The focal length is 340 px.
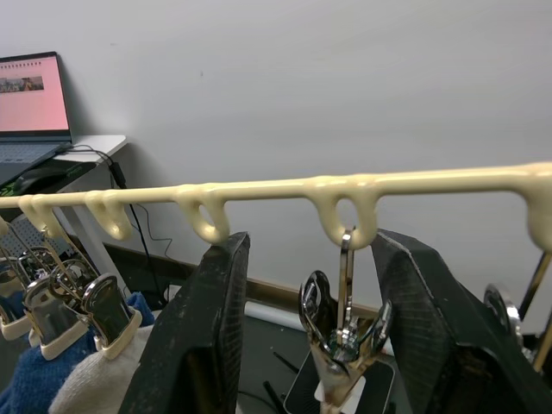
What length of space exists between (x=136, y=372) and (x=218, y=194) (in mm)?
45

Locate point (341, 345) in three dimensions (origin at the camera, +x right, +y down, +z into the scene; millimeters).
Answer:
(16, 35, 83)

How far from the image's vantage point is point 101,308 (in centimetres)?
13.0

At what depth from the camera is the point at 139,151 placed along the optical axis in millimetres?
988

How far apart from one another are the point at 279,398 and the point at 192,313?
95.6 cm

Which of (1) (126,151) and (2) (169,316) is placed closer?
(2) (169,316)

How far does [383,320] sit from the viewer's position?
82 millimetres

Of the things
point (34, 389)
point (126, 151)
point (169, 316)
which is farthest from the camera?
point (126, 151)

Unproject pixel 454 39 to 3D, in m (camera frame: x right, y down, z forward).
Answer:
(0.293, -0.275, 0.551)

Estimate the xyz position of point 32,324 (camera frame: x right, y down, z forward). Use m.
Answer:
(-0.110, 0.054, 0.150)

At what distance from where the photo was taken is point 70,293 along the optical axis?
129 mm

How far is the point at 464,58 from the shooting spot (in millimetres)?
559

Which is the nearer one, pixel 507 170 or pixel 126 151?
pixel 507 170

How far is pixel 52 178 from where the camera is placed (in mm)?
785

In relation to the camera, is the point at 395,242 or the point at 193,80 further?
the point at 193,80

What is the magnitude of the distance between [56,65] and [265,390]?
104.7 centimetres

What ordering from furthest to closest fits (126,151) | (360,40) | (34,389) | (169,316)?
(126,151)
(360,40)
(34,389)
(169,316)

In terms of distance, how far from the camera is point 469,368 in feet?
0.193

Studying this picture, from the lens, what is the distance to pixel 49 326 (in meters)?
0.146

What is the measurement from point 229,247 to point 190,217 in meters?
0.014

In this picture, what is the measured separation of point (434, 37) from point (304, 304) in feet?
2.033

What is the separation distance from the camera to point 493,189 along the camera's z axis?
6.8 centimetres

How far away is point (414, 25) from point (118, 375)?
0.639 m
